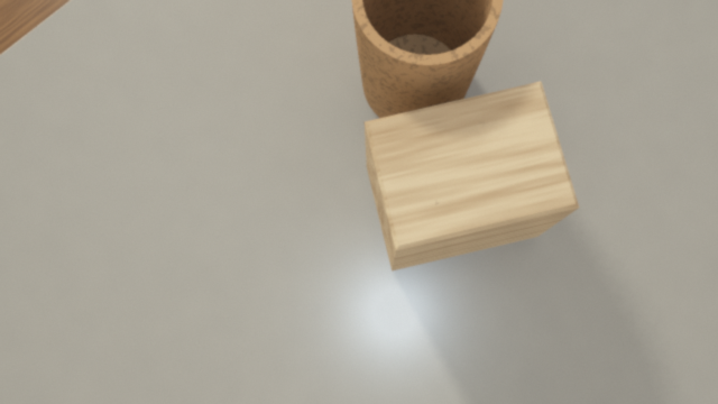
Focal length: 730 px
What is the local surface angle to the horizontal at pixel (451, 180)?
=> 0°.
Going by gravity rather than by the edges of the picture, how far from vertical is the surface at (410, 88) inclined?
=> 1°.
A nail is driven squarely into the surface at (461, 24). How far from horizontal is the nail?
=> 2°.
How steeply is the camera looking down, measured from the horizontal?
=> 78°.
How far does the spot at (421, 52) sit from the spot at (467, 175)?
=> 9.1 cm.
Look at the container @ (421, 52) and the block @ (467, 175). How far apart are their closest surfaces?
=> 0.8 cm.
